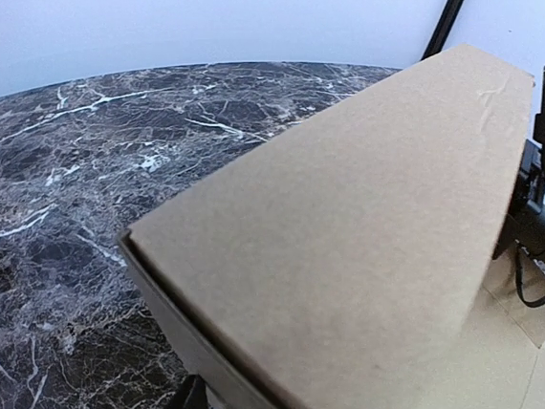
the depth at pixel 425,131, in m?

About 0.106 m

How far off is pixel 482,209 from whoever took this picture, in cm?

About 8.2 cm

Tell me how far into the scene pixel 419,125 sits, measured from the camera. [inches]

About 4.3 in

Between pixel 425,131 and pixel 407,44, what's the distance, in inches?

About 31.4 in

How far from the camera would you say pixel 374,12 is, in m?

About 0.628 m

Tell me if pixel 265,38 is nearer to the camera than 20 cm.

No

